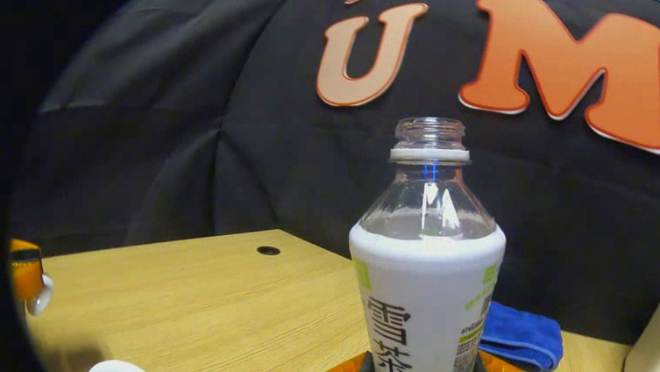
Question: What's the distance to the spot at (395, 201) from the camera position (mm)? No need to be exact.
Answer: 92

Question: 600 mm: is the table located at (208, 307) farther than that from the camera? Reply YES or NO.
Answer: NO

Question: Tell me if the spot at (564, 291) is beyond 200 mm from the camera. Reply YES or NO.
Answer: YES

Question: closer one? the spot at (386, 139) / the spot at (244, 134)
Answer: spot at (386, 139)

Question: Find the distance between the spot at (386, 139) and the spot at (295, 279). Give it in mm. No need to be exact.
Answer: 311

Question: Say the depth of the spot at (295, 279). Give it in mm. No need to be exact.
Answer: 442

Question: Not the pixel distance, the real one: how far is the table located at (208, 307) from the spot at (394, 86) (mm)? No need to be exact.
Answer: 488

